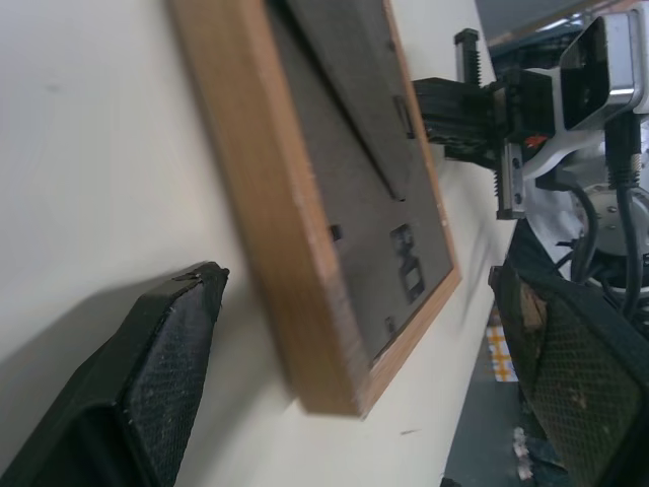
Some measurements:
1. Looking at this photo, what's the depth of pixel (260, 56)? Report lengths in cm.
It's roughly 9.2 cm from the lens.
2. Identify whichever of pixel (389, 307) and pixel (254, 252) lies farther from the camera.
Pixel (389, 307) is further away.
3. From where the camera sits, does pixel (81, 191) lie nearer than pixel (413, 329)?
yep
